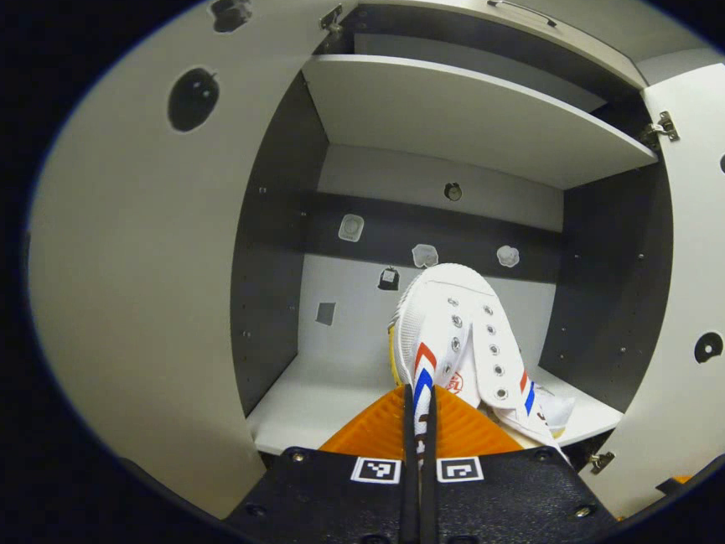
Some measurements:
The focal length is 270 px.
Taking depth into account, what's the distance between the spot at pixel (582, 278) and the spot at pixel (271, 349)?
Answer: About 0.511 m.
Checking: how far is the spot at pixel (213, 347) from my camera right now?
Answer: About 0.157 m.
Would the spot at pixel (271, 349) be more than 0.2 m from the camera in this shot?
Answer: Yes.
need distance the spot at pixel (213, 347) to the spot at pixel (433, 272)
Answer: About 0.168 m.
